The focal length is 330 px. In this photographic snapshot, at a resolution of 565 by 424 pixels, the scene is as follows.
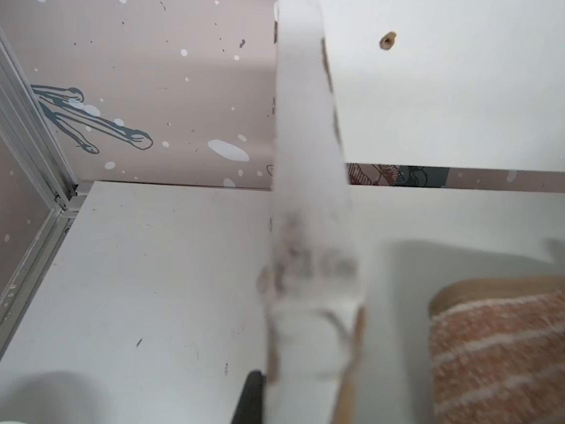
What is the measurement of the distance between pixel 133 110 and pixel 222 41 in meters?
0.162

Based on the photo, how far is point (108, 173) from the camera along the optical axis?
551mm

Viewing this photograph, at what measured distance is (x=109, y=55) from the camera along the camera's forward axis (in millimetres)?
421

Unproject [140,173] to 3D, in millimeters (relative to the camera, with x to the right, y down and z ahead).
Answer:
(-229, -59, 551)

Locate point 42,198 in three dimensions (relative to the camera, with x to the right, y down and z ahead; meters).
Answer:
(-0.370, -0.020, 0.530)

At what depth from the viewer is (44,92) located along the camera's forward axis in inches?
17.88

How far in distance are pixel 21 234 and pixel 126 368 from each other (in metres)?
0.272

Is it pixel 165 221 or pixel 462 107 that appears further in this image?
pixel 165 221

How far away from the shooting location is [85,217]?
0.492m

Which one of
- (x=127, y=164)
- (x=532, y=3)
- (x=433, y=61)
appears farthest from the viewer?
(x=127, y=164)

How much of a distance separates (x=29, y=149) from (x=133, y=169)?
13.4 cm

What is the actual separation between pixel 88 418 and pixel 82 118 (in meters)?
0.356

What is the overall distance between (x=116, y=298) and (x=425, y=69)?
41.0cm

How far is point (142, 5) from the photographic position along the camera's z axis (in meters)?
0.381

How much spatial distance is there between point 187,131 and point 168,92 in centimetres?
6.1

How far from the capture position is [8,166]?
464mm

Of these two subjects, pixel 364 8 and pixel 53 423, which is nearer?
pixel 364 8

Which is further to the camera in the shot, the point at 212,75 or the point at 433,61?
the point at 212,75

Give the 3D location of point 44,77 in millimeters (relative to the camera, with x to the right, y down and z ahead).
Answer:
(-308, -165, 439)

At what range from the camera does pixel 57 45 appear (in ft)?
1.348

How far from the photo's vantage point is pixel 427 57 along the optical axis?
0.150 meters

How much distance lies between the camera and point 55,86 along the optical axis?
1.470ft

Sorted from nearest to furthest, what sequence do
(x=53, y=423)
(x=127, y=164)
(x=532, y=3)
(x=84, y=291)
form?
1. (x=532, y=3)
2. (x=53, y=423)
3. (x=84, y=291)
4. (x=127, y=164)
